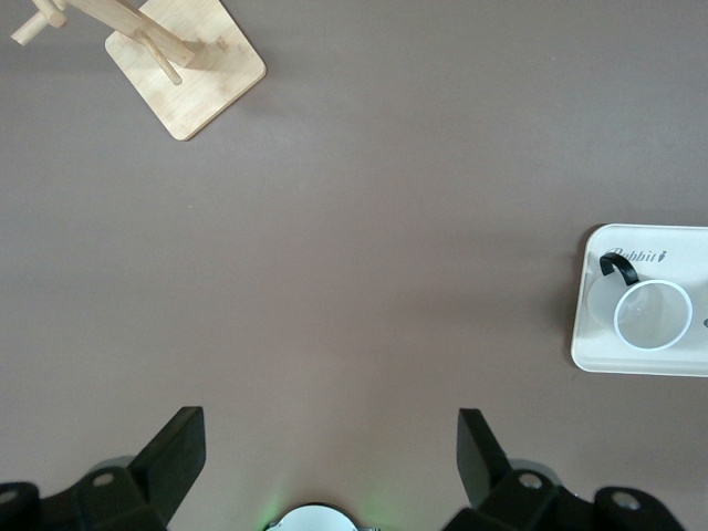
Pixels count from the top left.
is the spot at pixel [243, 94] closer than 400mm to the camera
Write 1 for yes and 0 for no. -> 0
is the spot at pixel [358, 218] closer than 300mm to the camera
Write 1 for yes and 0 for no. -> 0
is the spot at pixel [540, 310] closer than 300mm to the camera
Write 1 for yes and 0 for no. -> 0
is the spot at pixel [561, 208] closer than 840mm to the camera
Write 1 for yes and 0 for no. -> 1
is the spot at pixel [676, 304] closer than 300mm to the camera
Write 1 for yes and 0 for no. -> 0
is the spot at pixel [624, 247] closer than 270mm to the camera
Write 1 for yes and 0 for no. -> 0
